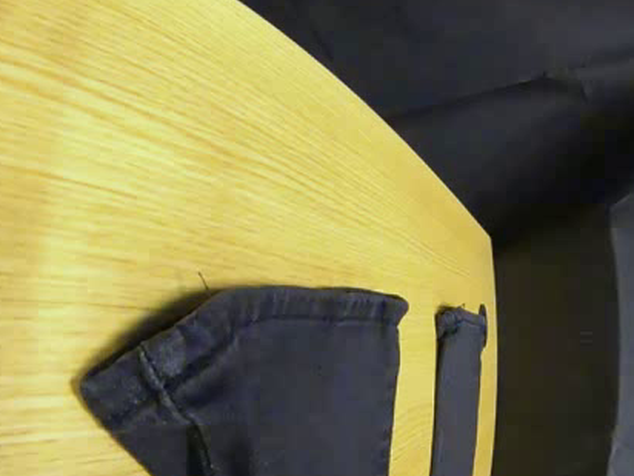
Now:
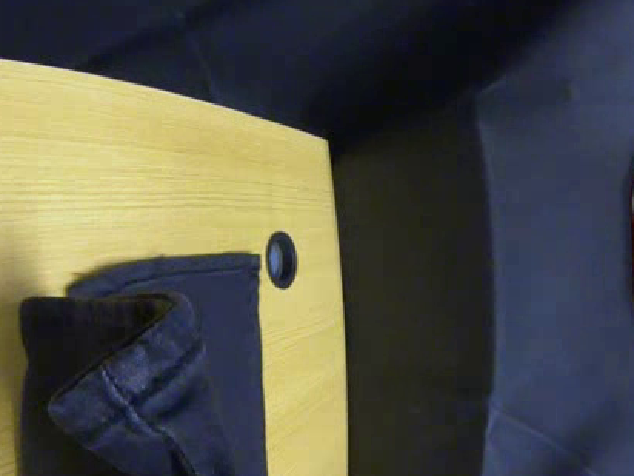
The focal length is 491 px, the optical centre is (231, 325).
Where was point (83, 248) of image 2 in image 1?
[438, 290]
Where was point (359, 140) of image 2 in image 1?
[515, 241]
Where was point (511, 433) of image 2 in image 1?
[627, 460]
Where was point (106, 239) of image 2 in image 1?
[443, 287]
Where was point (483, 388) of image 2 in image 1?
[609, 425]
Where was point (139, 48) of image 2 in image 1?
hidden
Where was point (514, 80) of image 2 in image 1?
[633, 196]
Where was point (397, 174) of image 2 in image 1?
[549, 264]
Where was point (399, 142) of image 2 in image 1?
[545, 244]
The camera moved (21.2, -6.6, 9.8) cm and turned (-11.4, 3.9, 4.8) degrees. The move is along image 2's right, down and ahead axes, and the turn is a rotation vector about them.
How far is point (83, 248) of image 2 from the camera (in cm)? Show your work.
Match in image 1: (438, 290)
Lens distortion: too large to triangulate
Estimated depth: about 25.7 cm
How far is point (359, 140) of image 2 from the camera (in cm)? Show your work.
Match in image 1: (515, 241)
Lens distortion: too large to triangulate
Estimated depth: about 49.1 cm
